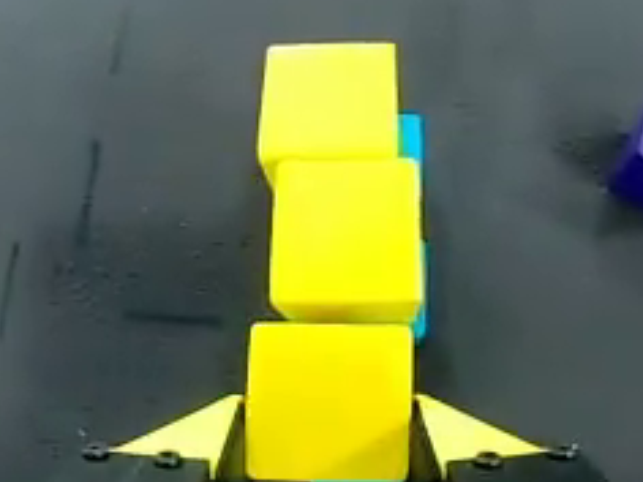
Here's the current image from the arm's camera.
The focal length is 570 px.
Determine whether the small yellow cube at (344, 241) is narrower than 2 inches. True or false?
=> true
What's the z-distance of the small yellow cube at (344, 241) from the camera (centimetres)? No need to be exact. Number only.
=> 11
